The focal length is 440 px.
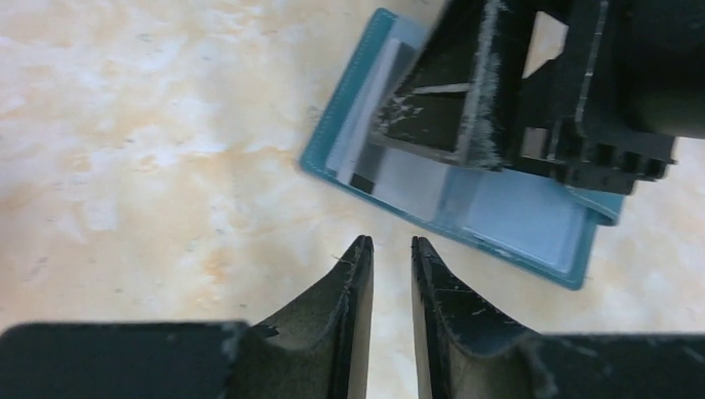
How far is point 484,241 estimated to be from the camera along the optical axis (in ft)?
0.725

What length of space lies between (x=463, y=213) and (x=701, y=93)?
0.126 metres

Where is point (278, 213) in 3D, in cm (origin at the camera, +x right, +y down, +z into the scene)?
(-3.5, 0.7, 21.9)

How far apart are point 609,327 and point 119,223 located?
0.825 ft

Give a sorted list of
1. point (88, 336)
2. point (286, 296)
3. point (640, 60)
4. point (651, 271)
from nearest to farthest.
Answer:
point (88, 336), point (640, 60), point (286, 296), point (651, 271)

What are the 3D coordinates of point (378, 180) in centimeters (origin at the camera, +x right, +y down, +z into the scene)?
(1.3, -1.0, 22.4)

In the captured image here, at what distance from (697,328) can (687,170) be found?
0.097m

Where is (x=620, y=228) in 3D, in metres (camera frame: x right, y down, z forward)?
(0.156, 0.017, 0.244)

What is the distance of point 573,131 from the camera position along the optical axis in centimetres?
11.9

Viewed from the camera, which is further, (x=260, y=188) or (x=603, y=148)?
(x=260, y=188)

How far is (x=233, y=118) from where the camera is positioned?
0.227 m

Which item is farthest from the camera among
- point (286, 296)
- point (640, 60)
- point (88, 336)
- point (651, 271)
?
point (651, 271)

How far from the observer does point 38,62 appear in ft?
0.720

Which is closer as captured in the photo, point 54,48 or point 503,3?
point 503,3

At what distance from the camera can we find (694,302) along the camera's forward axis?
24.1 centimetres

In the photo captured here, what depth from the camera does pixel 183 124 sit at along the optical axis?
22.2cm

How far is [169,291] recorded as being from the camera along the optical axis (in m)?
0.204

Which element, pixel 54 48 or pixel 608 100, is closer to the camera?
pixel 608 100

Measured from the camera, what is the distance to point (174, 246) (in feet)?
0.686

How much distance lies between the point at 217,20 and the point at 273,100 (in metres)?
0.053

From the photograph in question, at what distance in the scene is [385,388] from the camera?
20.7 centimetres

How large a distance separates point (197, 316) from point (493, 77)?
0.160 metres

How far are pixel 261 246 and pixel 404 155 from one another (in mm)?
83
